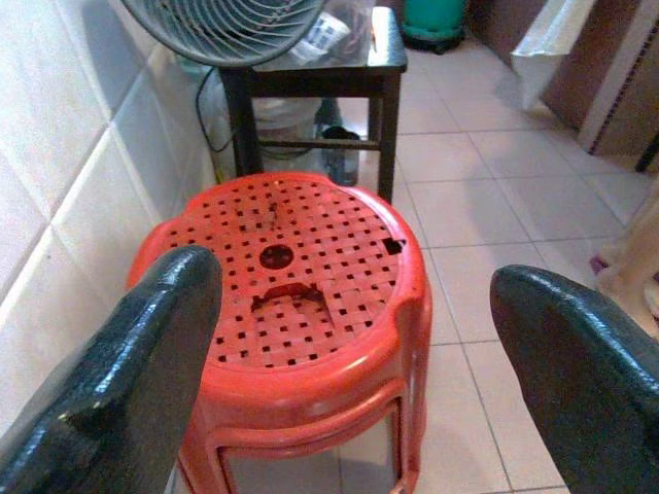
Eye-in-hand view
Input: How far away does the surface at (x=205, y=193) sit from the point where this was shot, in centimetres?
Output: It's roughly 50.3 cm from the lens.
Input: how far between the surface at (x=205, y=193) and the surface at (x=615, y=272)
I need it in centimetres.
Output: Just about 90.9 cm.
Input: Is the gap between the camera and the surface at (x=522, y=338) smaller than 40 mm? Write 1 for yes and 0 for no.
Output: 0
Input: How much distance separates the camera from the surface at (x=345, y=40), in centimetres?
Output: Roughly 81.6 cm from the viewpoint.
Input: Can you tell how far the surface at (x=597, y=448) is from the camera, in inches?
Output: Roughly 2.7 in.
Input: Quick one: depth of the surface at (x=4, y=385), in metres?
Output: It's roughly 0.352 m from the lens.
